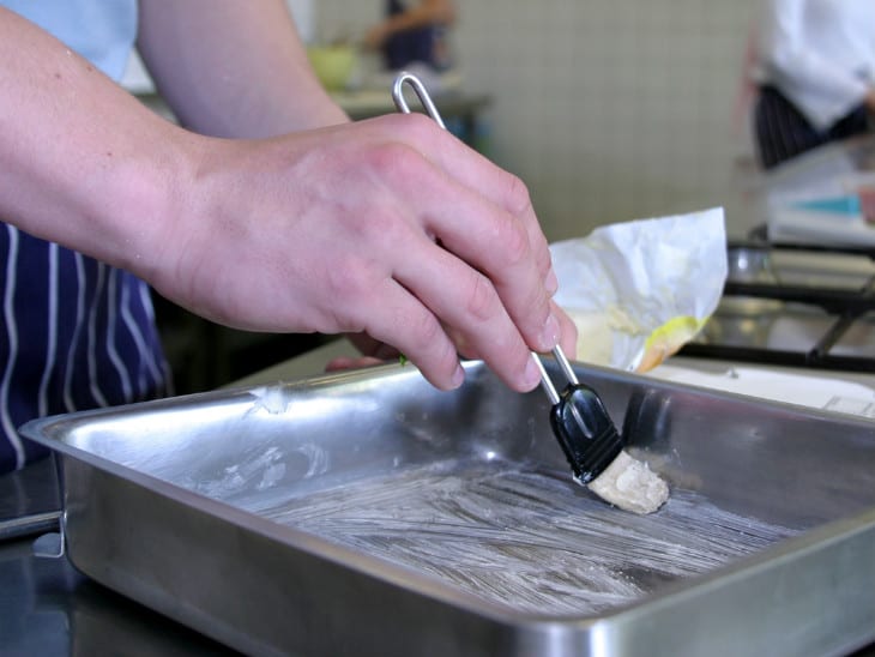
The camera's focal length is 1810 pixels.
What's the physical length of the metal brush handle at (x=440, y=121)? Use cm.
Tip to tip, the metal brush handle at (x=440, y=121) measures about 15.0 centimetres.
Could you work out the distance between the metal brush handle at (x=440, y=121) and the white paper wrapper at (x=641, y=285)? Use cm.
A string stretched from the metal brush handle at (x=440, y=121) to the white paper wrapper at (x=641, y=285) would measure 25.0 centimetres.
